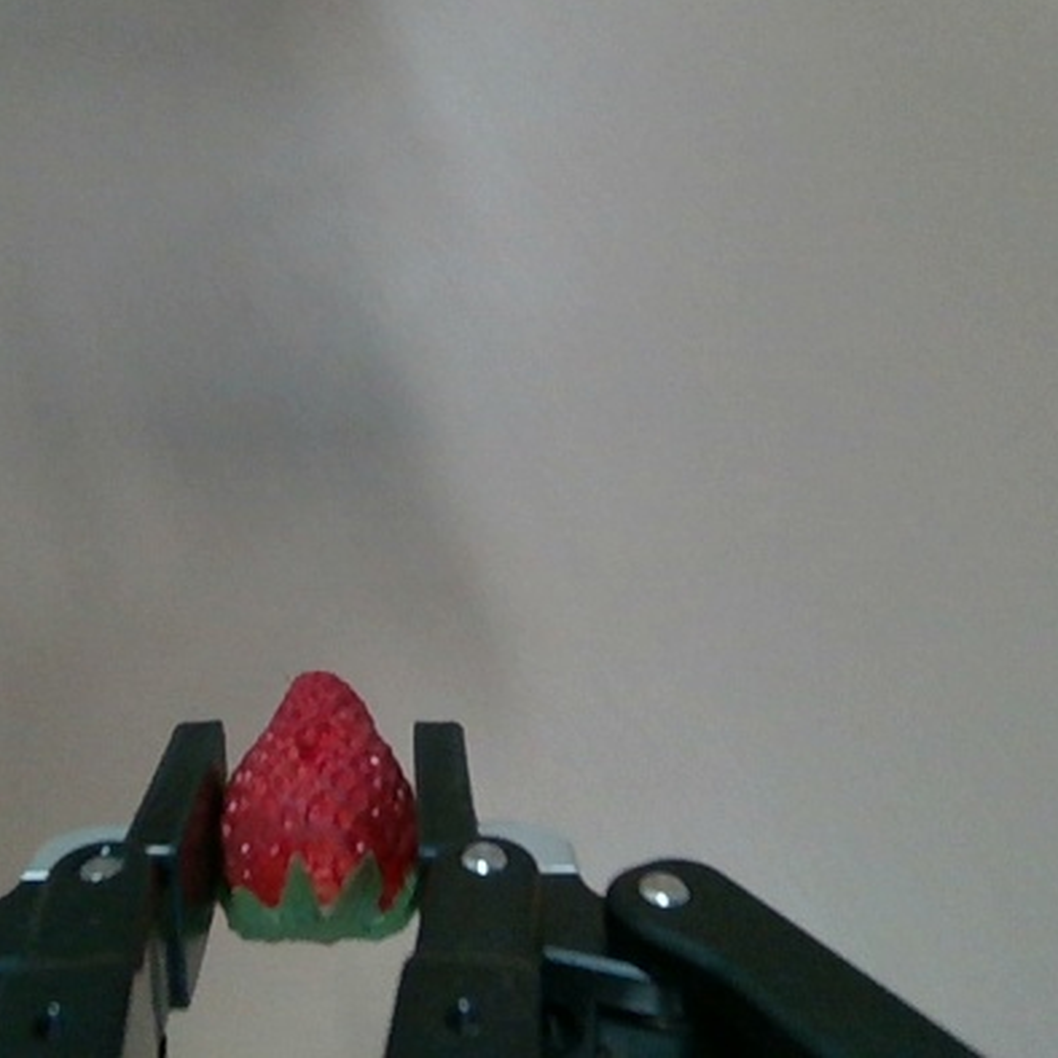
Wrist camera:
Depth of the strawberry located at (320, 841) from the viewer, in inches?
The strawberry located at (320, 841) sits 5.2 in from the camera.
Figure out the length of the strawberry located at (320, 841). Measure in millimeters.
The longest side of the strawberry located at (320, 841) is approximately 38 mm.
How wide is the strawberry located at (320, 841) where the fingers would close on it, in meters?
From the image, the width of the strawberry located at (320, 841) is estimated at 0.026 m.
